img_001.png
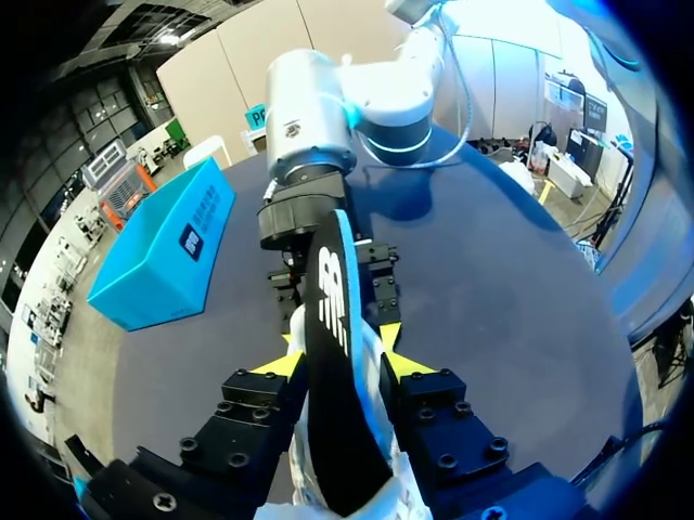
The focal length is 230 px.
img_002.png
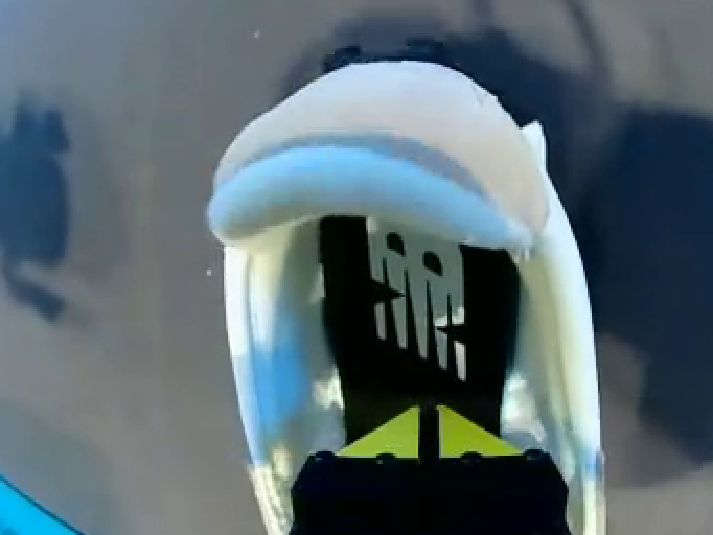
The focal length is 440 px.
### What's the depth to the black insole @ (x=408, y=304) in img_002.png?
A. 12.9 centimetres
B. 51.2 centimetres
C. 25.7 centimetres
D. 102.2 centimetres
A.

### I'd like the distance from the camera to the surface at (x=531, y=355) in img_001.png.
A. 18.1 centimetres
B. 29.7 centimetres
A.

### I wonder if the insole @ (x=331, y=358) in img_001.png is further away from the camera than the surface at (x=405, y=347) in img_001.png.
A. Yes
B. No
B.

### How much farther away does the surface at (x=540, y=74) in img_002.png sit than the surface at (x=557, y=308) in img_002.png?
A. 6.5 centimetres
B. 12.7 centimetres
A.

